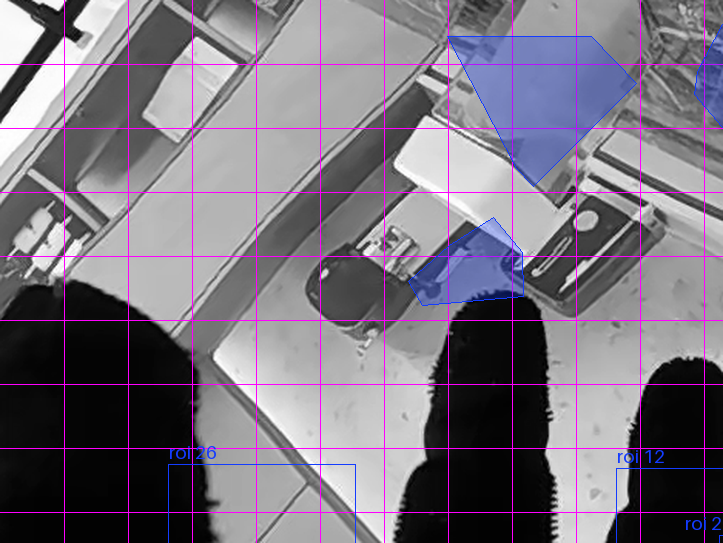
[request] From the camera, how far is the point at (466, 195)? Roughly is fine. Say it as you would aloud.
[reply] Forty centimetres.
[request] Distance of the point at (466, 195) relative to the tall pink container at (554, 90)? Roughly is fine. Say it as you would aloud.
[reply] Six centimetres.
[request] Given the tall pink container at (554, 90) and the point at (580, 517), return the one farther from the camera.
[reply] The point at (580, 517).
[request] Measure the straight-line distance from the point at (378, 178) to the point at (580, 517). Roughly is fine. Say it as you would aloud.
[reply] Thirty-nine centimetres.
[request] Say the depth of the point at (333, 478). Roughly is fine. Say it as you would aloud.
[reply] Sixty-nine centimetres.
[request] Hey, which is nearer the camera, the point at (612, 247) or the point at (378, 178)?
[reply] The point at (612, 247).
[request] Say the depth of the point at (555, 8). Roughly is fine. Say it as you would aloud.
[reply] Thirty-nine centimetres.
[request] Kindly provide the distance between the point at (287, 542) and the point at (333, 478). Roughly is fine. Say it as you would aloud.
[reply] Six centimetres.
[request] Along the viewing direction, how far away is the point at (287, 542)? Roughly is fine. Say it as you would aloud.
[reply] Seventy centimetres.
